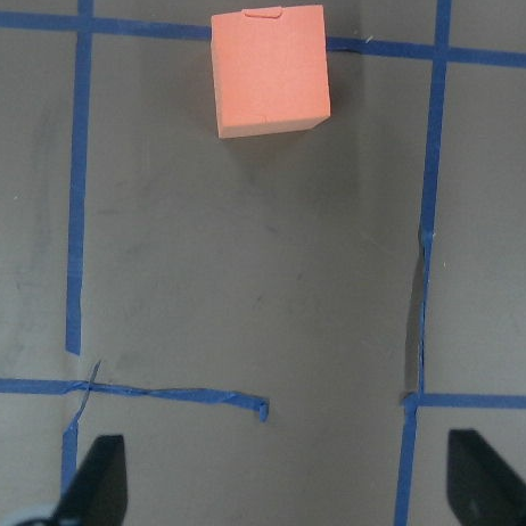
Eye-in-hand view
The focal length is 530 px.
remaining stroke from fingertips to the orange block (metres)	0.15
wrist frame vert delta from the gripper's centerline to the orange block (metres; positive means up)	+0.16
